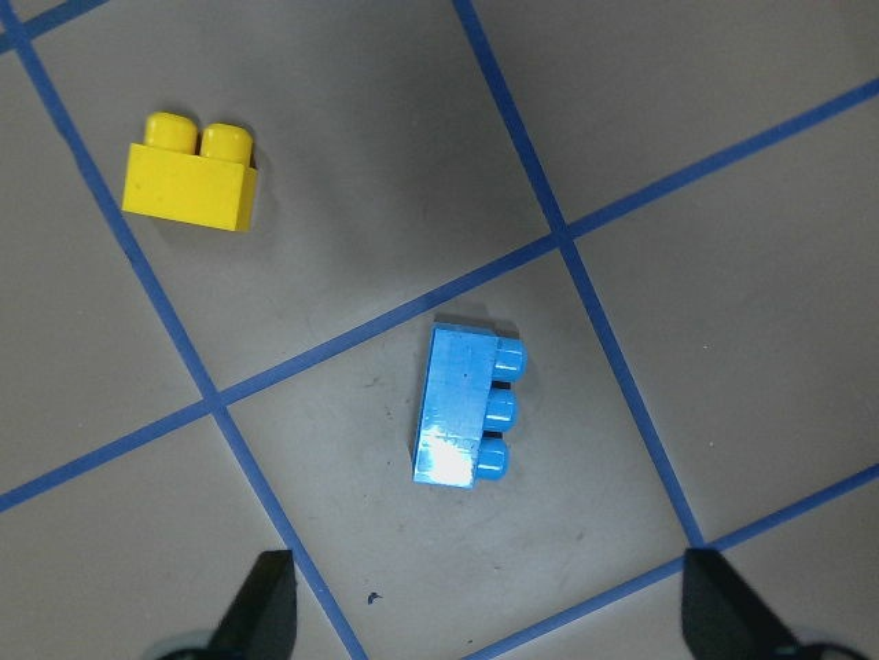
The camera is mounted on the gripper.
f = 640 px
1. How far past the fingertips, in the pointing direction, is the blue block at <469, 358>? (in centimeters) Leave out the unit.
21.5
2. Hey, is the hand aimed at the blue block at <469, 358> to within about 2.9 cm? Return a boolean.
True
